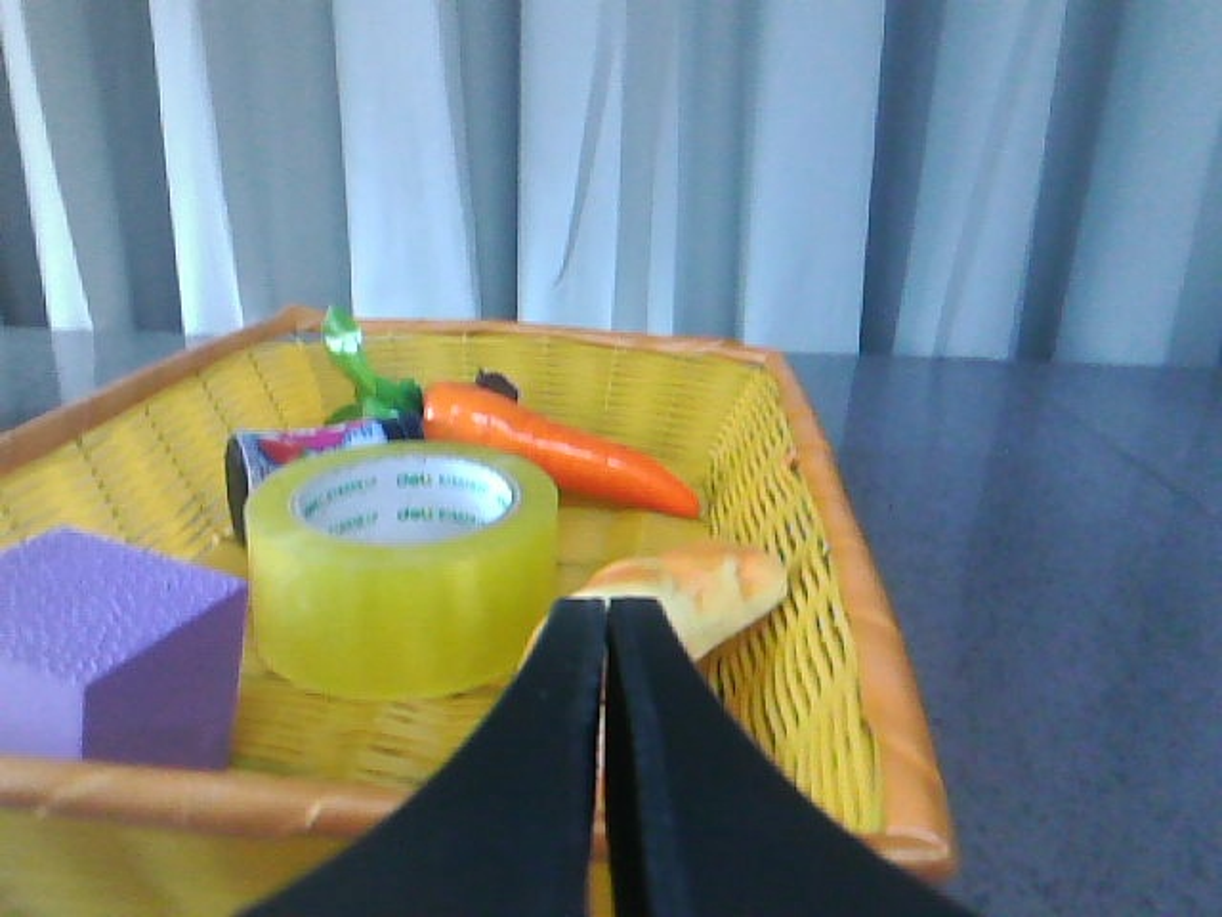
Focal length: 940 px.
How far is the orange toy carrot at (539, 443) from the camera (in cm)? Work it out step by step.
Actual span ≈ 13.7 cm
Edges: (425, 401), (697, 502)
Span in pixels = sqrt((697 - 425)^2 + (502 - 401)^2) = 290 px
Depth = focal length * actual span / span in pixels = 940 * 13.7 / 290 = 44.4 cm
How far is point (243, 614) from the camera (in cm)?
26.3
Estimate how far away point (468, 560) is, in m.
0.30
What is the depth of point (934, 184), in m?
0.72
